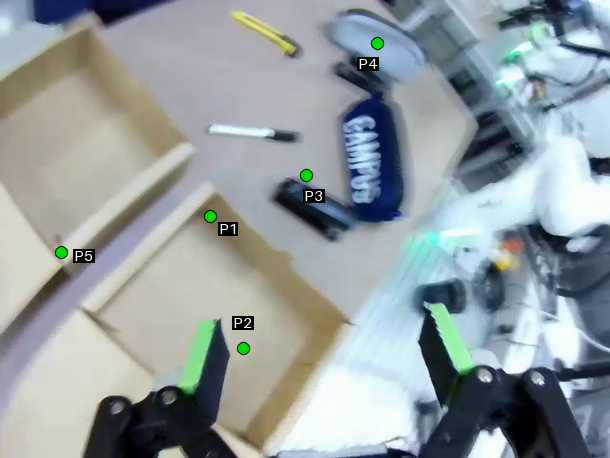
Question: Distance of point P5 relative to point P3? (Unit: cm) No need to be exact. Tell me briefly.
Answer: Straight line: 37 cm.

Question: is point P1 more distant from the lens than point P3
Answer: No.

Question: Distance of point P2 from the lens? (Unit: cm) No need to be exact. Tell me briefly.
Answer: 42 cm, roughly.

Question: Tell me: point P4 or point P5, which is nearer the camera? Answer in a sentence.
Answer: The nearer one is point P5.

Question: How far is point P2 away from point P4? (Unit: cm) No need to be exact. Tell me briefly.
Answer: Close to 64 cm.

